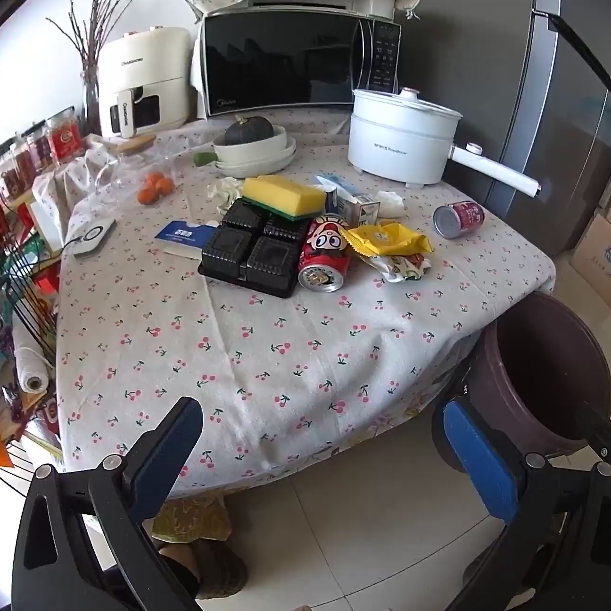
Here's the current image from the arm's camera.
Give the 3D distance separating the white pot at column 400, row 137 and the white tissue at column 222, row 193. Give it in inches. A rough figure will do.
13 inches.
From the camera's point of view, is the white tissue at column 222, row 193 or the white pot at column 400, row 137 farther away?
The white pot.
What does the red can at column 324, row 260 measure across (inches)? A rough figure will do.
2 inches.
